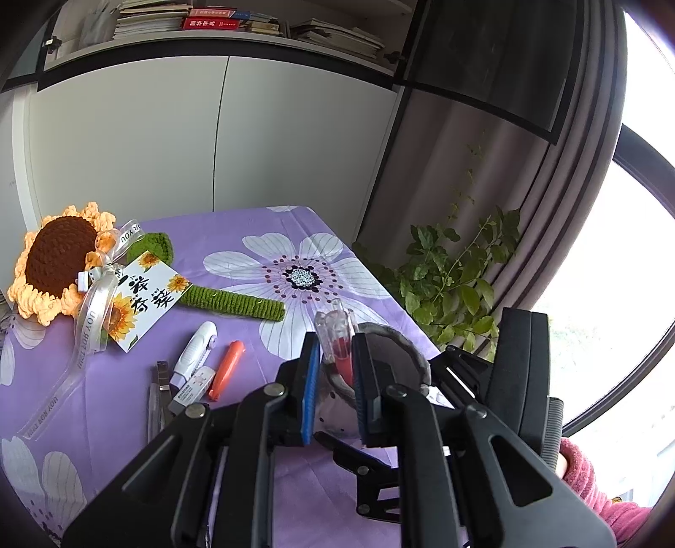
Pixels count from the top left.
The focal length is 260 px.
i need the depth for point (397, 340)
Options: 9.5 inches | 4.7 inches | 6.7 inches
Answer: 6.7 inches
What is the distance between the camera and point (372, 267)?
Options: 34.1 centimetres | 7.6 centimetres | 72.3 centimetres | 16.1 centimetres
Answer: 72.3 centimetres
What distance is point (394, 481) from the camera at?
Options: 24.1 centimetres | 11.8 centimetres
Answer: 11.8 centimetres
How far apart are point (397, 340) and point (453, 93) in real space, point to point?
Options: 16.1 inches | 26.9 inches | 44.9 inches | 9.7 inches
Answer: 26.9 inches
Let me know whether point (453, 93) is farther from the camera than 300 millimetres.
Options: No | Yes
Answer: Yes
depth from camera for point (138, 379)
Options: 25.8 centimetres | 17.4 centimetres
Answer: 17.4 centimetres
